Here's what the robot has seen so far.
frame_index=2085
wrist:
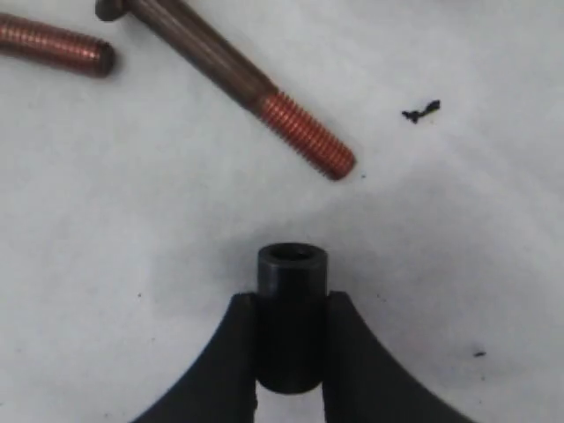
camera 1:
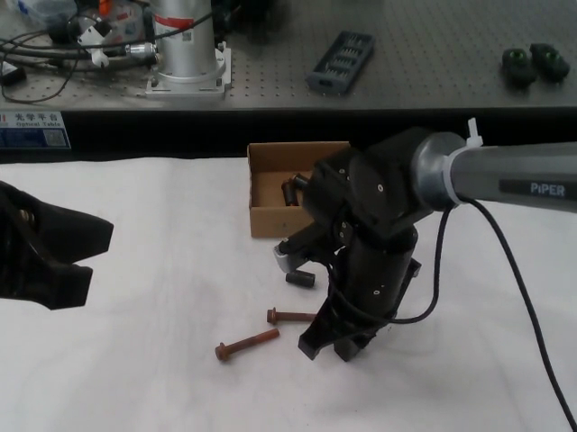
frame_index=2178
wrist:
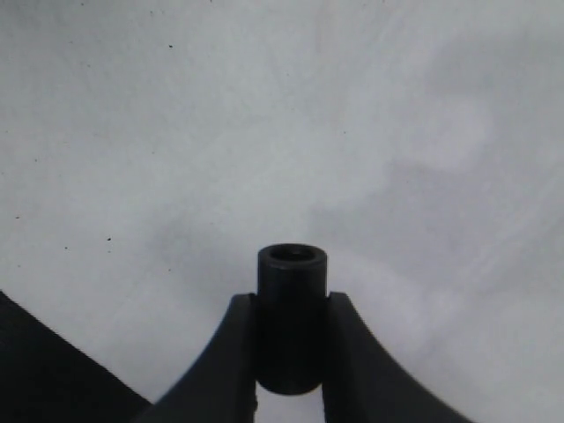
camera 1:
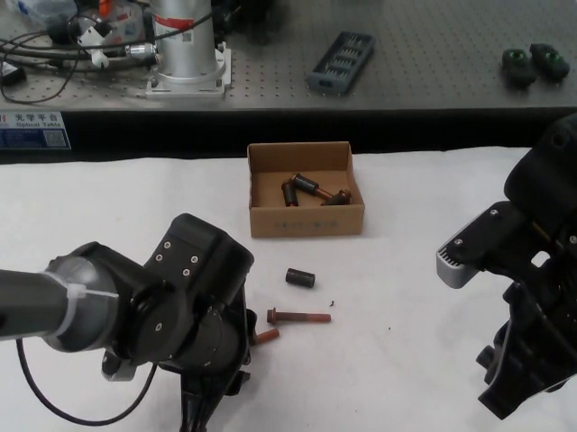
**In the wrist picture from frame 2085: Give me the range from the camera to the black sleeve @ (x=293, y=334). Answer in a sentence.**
Relative to the camera, the black sleeve @ (x=293, y=334) sits at a depth of 10.4 cm.

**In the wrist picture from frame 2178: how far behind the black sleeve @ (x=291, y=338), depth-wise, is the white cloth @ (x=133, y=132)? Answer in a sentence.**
From the viewpoint, the white cloth @ (x=133, y=132) is farther than the black sleeve @ (x=291, y=338) by approximately 11.9 cm.

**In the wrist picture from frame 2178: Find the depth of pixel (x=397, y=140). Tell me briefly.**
The z-distance from the camera to pixel (x=397, y=140) is 22.8 cm.

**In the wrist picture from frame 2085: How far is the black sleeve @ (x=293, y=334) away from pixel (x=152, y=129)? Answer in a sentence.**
Between the black sleeve @ (x=293, y=334) and pixel (x=152, y=129), the distance is 6.3 cm.

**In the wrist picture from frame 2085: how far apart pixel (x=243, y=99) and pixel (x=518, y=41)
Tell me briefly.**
The distance of pixel (x=243, y=99) from pixel (x=518, y=41) is about 6.8 cm.

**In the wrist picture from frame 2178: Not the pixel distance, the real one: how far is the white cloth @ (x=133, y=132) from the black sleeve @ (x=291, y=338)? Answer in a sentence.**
A straight line from the white cloth @ (x=133, y=132) to the black sleeve @ (x=291, y=338) would be 15.8 cm long.

